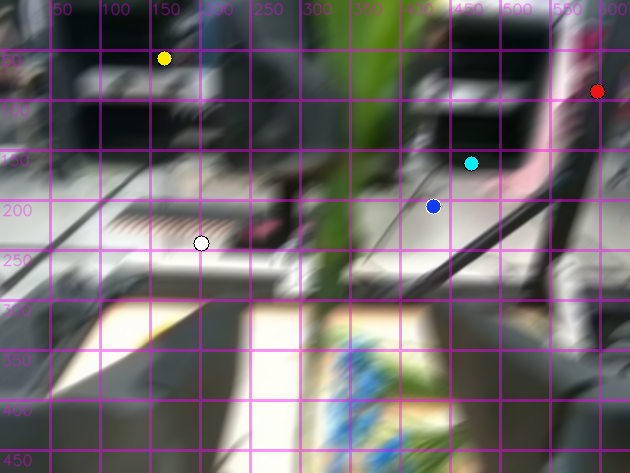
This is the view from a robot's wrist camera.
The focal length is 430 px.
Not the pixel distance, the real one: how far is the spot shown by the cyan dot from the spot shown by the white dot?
2.71 meters.
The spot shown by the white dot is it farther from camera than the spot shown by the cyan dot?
Yes.
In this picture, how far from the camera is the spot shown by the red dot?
0.61 meters.
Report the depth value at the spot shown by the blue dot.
3.76 meters.
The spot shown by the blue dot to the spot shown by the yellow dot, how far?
3.77 meters.
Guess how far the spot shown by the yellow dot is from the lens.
0.16 meters.
